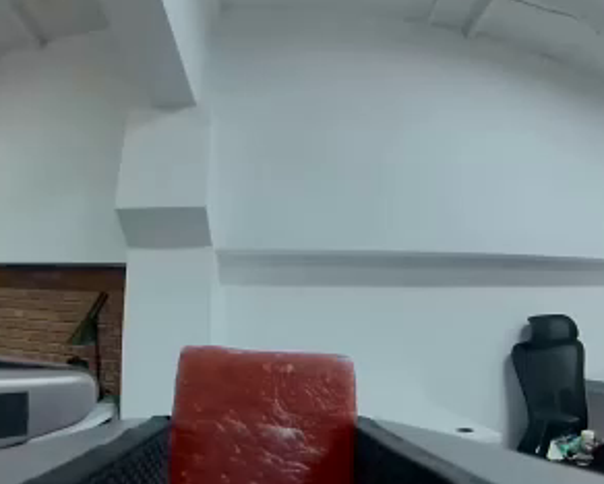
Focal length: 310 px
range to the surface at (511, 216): 1.53 meters
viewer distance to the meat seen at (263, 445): 0.09 meters
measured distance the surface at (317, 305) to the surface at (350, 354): 0.29 meters
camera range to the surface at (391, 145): 1.55 meters
